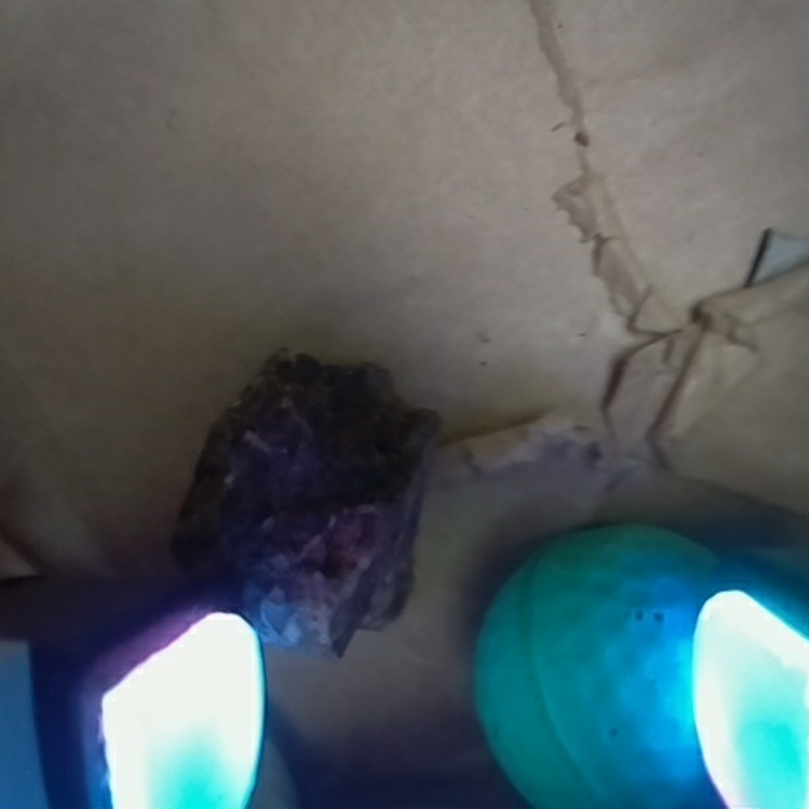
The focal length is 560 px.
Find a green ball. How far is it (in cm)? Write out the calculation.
Pixel: (587, 636)
Opposite edges: (475, 665), (691, 668)
Span in pixels = √((691 - 475)² + (668 - 665)²) = 216 px
Actual span ≈ 3.1 cm
Depth = focal length · actual span / span in pixels = 560 · 3.1 / 216 = 8.0 cm
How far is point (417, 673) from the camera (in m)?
0.10
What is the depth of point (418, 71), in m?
0.07
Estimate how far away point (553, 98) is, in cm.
7.3
